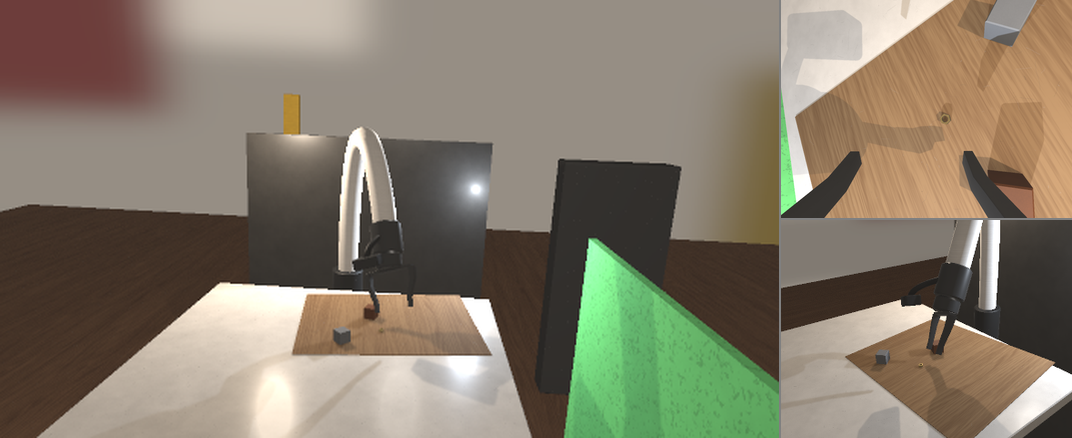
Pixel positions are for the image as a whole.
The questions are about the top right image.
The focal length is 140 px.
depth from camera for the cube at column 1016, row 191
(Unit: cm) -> I'd say 9.9 cm.
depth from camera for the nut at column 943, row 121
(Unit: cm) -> I'd say 14.2 cm.
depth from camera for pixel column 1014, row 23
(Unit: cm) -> I'd say 10.3 cm.
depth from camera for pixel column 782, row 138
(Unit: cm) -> I'd say 42.4 cm.
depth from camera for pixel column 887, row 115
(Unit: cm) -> I'd say 17.0 cm.
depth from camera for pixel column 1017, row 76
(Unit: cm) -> I'd say 12.4 cm.
